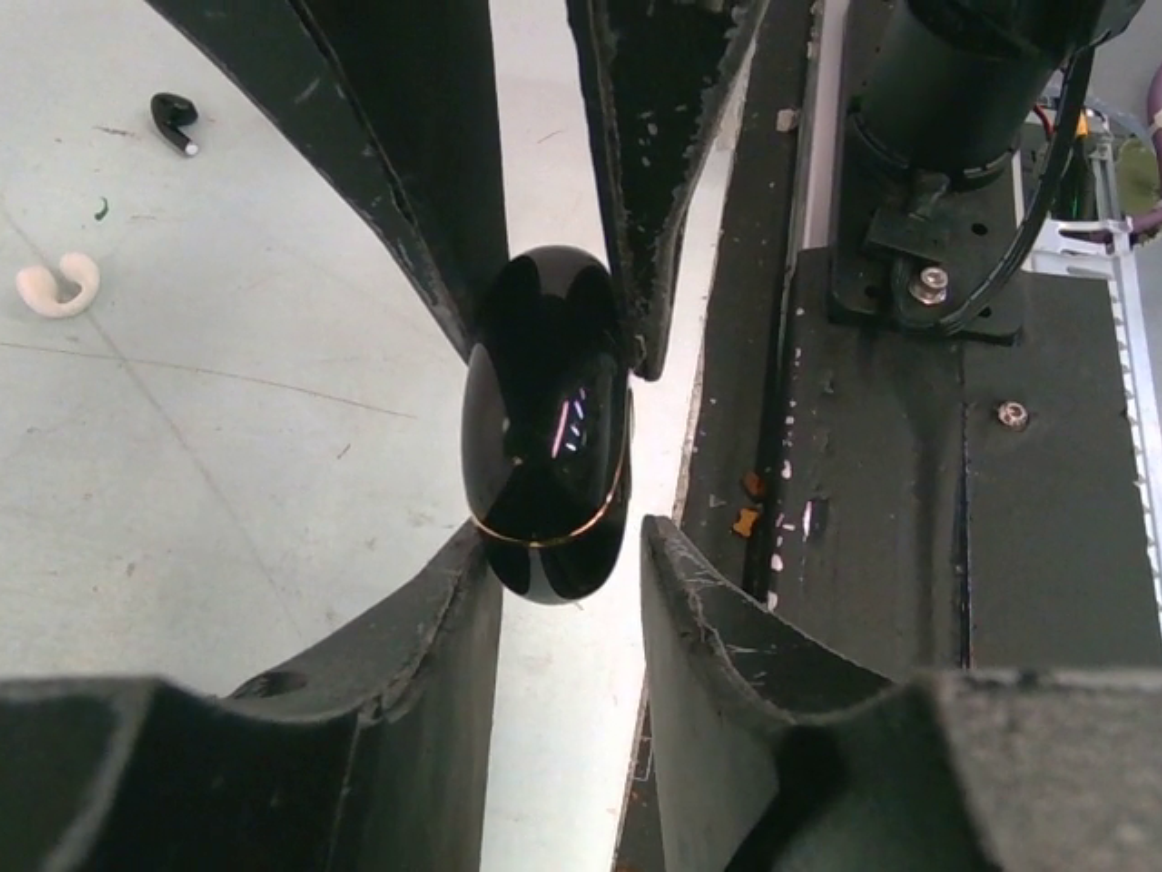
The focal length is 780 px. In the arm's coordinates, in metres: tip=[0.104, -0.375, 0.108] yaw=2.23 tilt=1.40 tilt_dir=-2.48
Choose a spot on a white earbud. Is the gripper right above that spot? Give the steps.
White earbud: pixel (80, 271)
Going straight down, the gripper lands at: (568, 530)
Gap right in the image ≈ -0.188 m
Gap up in the image ≈ 0.142 m
Image right, in the arm's axes = (cos(yaw), sin(yaw)) = (cos(2.23), sin(2.23)) = (-0.612, 0.790)
Image up, in the arm's axes = (-sin(yaw), cos(yaw)) = (-0.790, -0.612)
Move = gap right * image right + gap up * image up = -0.188 * (-0.612, 0.790) + 0.142 * (-0.790, -0.612) = (0.003, -0.235) m
New position = tip + move = (0.104, -0.375) + (0.003, -0.235) = (0.107, -0.610) m
Distance to move = sqrt(0.003^2 + (-0.235)^2) = 0.235 m
Lined up (within 0.02 m)? 0.235 >= 0.02, so no
